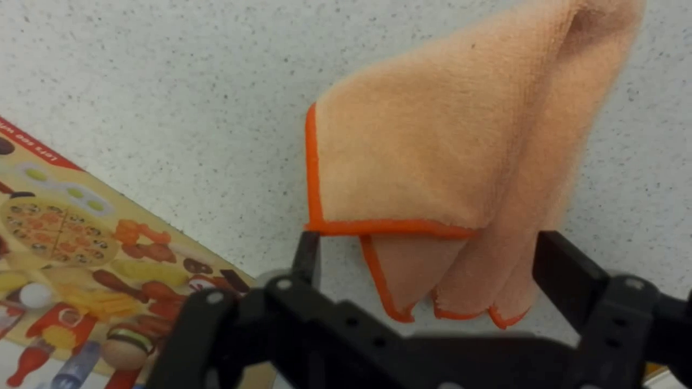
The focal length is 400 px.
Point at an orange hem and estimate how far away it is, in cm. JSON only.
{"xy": [383, 226], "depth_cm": 17.1}
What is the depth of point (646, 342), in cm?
8.6
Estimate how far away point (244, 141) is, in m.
0.220
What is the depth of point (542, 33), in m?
0.151
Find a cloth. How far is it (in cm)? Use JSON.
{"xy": [445, 134], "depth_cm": 16.7}
